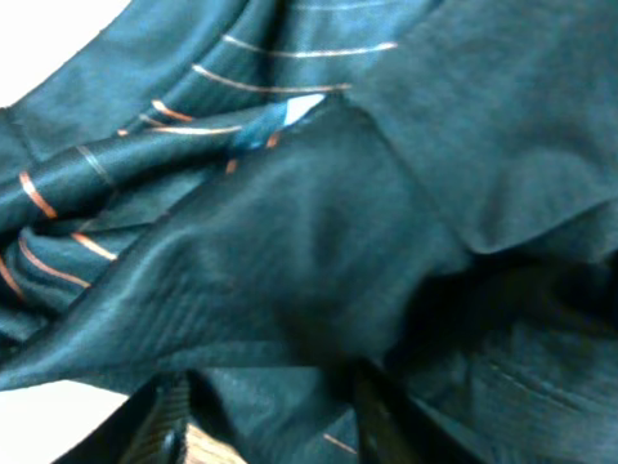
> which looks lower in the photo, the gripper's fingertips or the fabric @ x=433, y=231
The gripper's fingertips.
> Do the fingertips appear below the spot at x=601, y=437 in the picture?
No.
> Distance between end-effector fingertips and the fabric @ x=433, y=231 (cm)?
5.1 cm.
